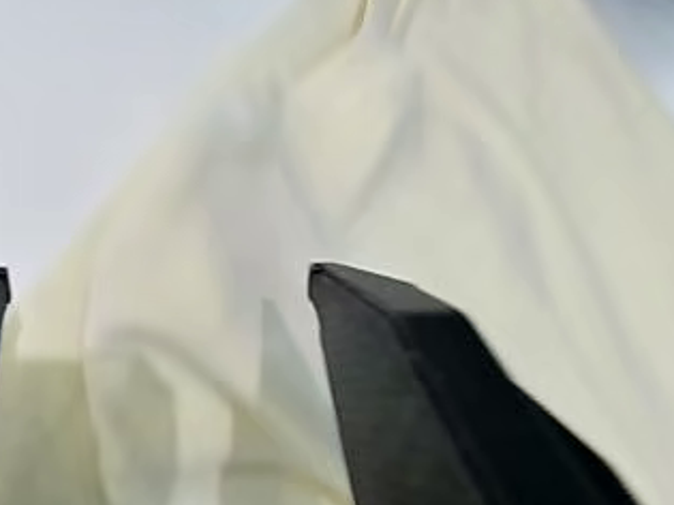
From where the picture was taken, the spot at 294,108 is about 20 centimetres away.
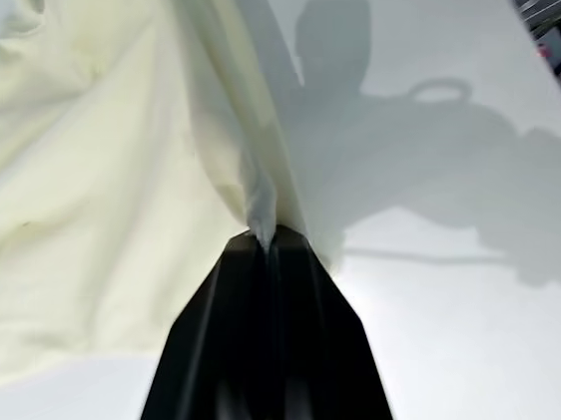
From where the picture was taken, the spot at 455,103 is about 18 centimetres away.
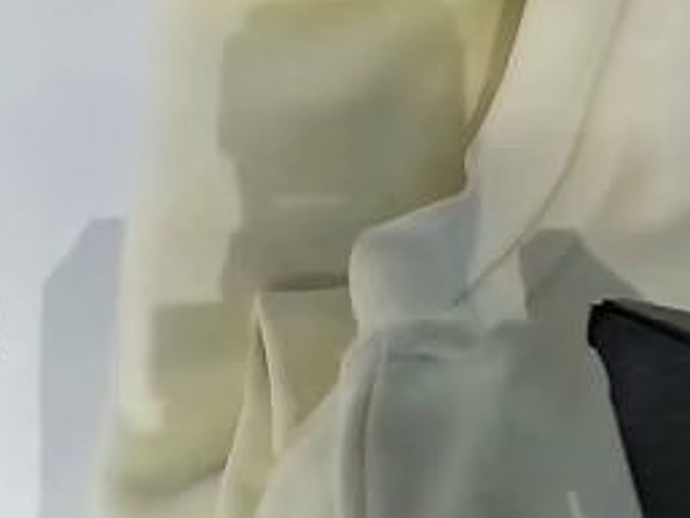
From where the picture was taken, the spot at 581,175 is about 13 centimetres away.
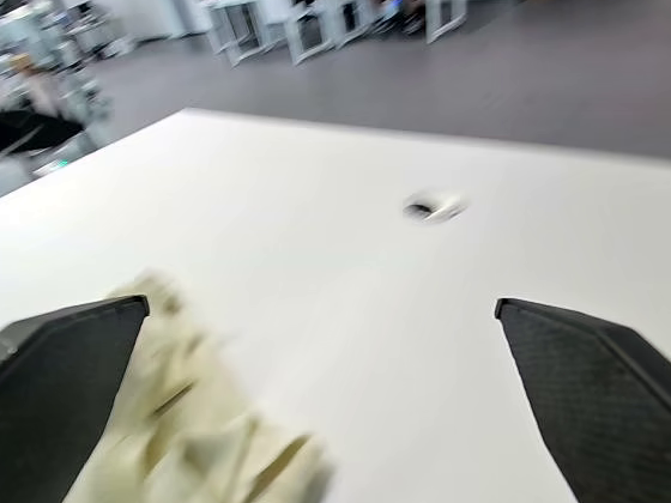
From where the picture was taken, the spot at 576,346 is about 7 centimetres away.
